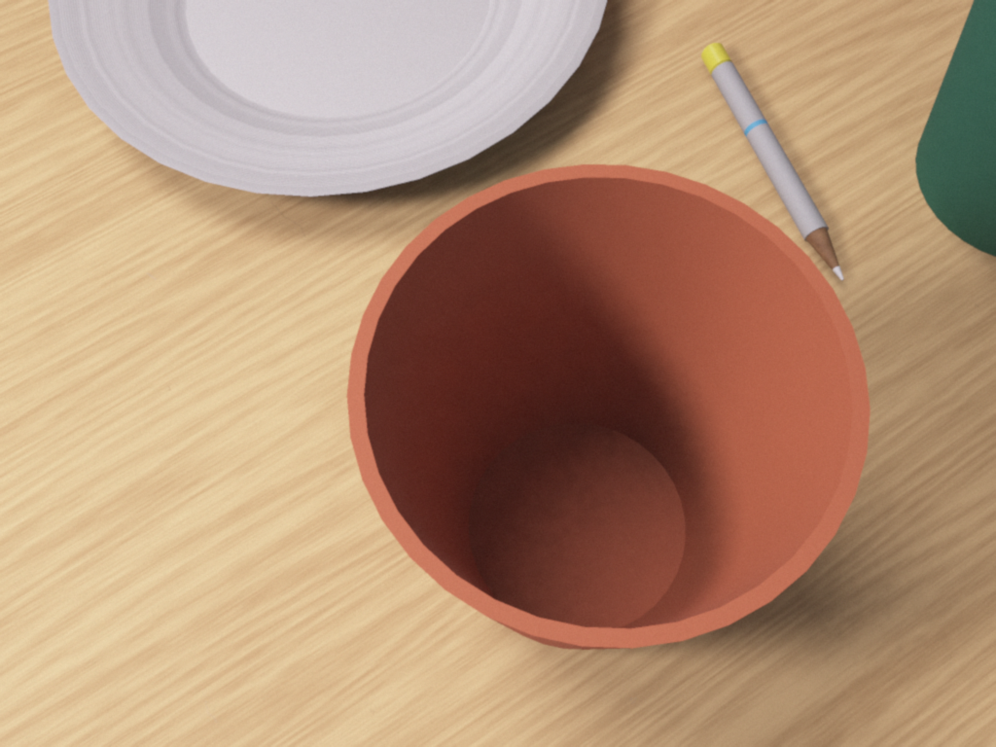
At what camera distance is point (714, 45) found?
325mm

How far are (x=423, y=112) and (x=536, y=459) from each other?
0.119m

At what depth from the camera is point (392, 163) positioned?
29.9cm

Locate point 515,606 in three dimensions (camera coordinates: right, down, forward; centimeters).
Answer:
(0.4, 6.0, 26.0)

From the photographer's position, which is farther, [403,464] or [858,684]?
[858,684]

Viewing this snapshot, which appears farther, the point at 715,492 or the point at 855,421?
the point at 715,492

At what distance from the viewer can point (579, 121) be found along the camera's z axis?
32.4 centimetres

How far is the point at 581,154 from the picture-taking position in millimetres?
319

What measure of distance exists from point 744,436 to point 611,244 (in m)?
0.053

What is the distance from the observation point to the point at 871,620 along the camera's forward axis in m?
0.261

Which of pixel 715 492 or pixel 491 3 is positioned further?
pixel 491 3

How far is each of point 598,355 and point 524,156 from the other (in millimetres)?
98

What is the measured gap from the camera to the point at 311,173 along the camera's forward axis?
0.979ft

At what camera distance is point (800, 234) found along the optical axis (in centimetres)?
30.6

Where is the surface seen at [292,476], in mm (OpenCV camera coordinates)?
(-57, 29, 279)

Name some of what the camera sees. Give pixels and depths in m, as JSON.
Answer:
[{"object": "cup", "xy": [608, 407], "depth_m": 0.269}]

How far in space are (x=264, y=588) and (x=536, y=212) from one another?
132 millimetres

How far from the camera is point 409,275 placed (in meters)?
0.188
